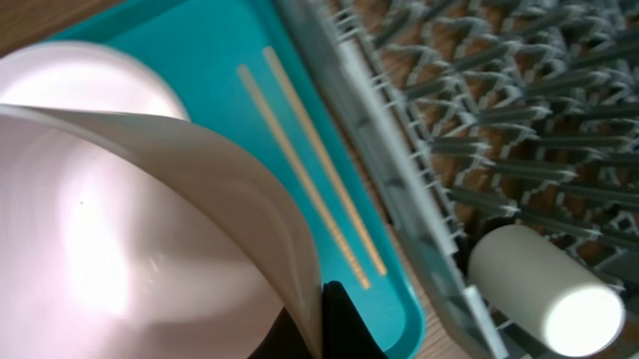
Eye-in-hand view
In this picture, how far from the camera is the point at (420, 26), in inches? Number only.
11.6
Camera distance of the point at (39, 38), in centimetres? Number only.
26.8
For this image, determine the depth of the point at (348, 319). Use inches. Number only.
2.7
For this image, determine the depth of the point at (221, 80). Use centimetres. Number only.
28.5
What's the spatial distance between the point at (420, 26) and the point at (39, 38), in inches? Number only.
12.9
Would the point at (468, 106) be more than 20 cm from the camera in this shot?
yes
